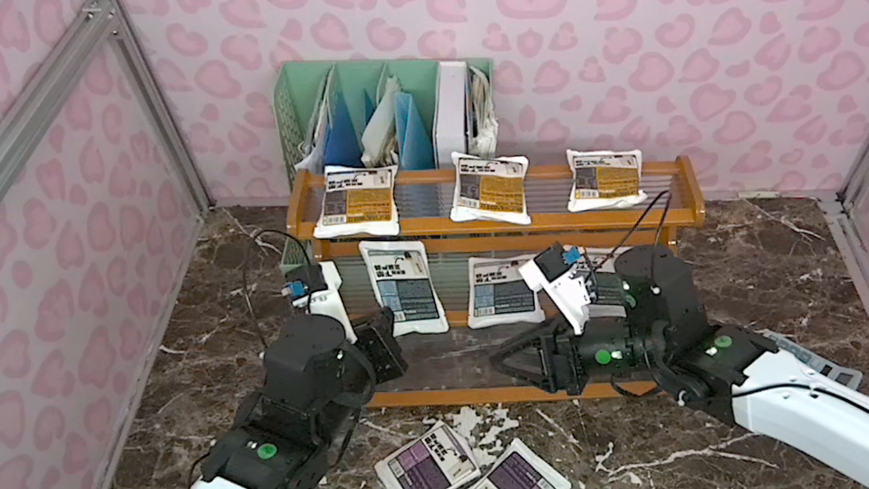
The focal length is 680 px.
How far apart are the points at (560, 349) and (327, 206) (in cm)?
33.1
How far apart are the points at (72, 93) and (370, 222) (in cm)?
51.5
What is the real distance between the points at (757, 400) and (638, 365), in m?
0.14
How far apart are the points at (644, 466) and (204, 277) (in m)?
0.77
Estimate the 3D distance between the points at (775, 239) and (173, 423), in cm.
100.5
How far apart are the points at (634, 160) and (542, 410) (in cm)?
37.8
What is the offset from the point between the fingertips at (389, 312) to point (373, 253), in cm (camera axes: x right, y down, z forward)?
-2.3, -6.9, 2.7
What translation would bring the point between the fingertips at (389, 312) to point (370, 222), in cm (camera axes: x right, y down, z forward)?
-2.1, -10.5, -0.4
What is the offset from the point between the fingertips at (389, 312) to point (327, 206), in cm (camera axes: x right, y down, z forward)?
-7.5, -12.5, 1.0
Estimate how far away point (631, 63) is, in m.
1.07
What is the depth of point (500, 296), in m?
0.89
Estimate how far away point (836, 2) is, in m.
0.99
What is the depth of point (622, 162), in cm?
83.7
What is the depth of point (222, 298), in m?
1.10
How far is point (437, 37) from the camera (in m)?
1.04
